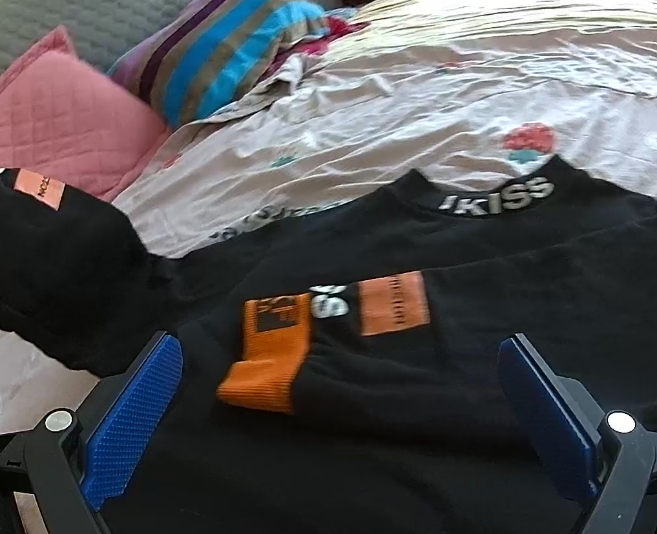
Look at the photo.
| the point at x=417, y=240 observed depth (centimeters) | 29.1 |
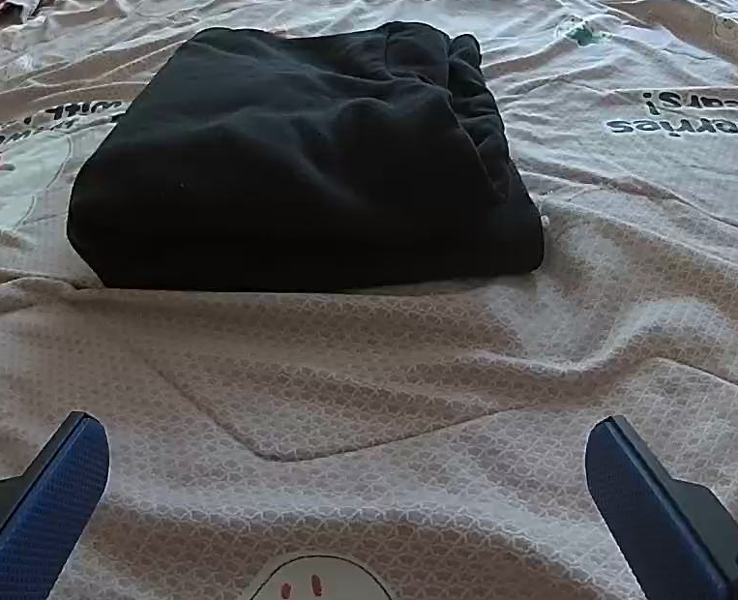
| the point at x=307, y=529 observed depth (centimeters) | 15.2 |
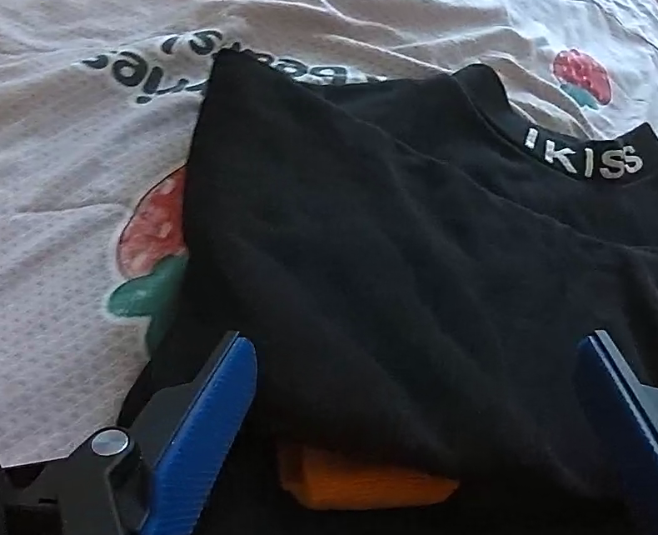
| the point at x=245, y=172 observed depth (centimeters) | 18.3 |
